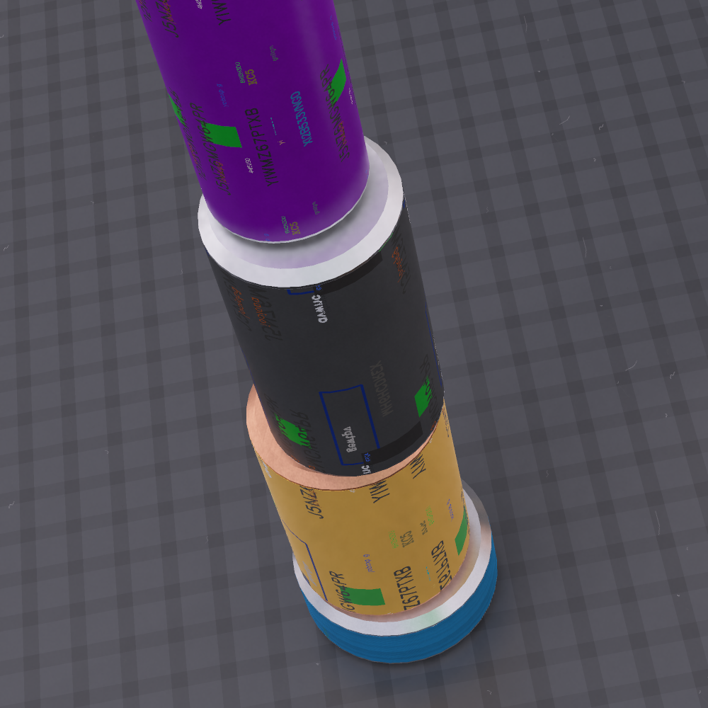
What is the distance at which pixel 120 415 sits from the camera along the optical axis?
86.0cm

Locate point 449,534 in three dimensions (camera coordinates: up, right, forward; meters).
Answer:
(-0.071, 0.038, 0.714)

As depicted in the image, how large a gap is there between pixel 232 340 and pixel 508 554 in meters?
0.181

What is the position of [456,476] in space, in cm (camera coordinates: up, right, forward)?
(-4.8, 4.0, 70.7)

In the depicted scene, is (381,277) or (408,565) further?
(408,565)

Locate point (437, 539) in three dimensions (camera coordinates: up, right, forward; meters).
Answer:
(-0.072, 0.033, 0.706)

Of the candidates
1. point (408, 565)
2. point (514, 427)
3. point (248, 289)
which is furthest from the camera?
point (514, 427)

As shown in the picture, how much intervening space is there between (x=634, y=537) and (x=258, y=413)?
0.199 m

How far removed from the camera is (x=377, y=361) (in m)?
0.593

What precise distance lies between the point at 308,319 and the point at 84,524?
11.72 inches

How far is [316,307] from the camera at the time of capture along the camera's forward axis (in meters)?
0.561

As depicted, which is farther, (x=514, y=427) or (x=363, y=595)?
(x=514, y=427)

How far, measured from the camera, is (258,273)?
55.5 centimetres

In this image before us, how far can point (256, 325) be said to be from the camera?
57.8cm

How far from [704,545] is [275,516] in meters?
0.190

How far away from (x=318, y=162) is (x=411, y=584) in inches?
9.54

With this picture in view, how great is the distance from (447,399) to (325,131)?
0.329 m

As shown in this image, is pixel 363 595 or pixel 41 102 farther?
pixel 41 102

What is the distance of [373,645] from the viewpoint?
0.748 meters

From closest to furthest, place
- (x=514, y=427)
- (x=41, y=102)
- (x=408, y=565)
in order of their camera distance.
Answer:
(x=408, y=565) → (x=514, y=427) → (x=41, y=102)

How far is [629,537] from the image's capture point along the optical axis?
781 mm

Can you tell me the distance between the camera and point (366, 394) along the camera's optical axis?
0.604 meters

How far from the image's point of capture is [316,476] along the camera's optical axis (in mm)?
653
